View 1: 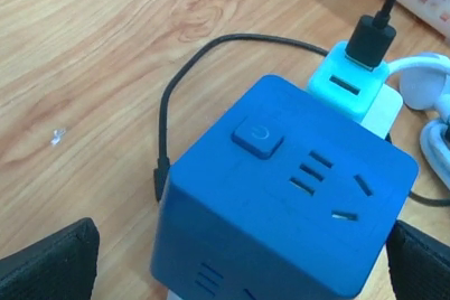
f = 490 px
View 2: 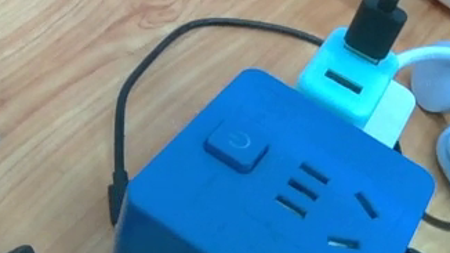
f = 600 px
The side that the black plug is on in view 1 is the right.
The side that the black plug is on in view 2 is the right.
